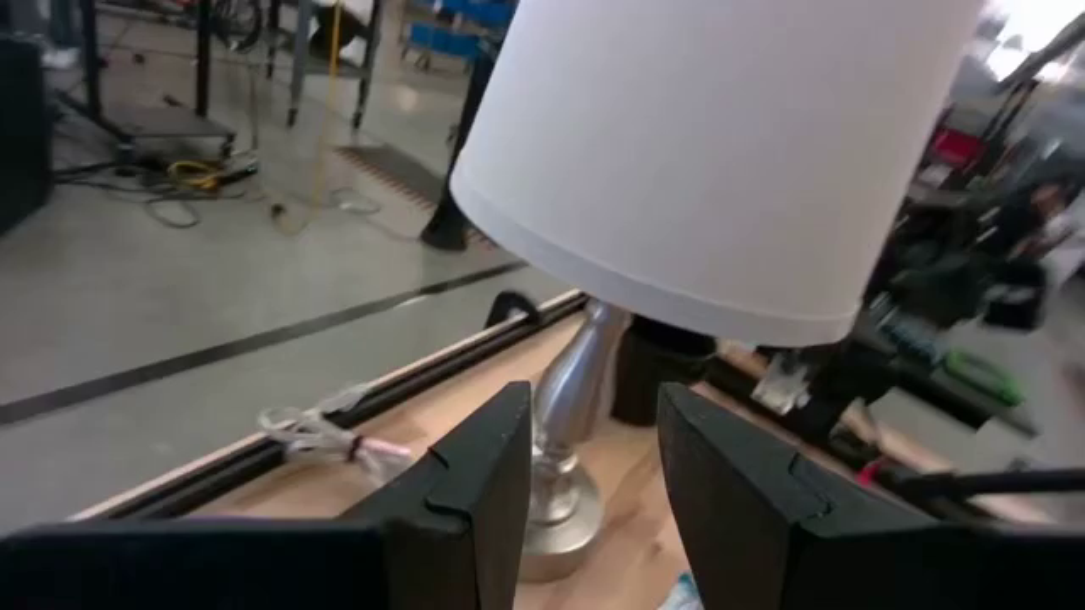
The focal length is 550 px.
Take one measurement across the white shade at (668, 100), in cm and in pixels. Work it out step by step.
Physical size ≈ 19.7 cm
Opposite edges: (509, 37), (902, 194)
Size in pixels = sqrt((902 - 509)^2 + (194 - 37)^2) = 423 px
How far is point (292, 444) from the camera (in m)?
0.425
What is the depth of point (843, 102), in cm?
21.9
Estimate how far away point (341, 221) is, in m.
2.876
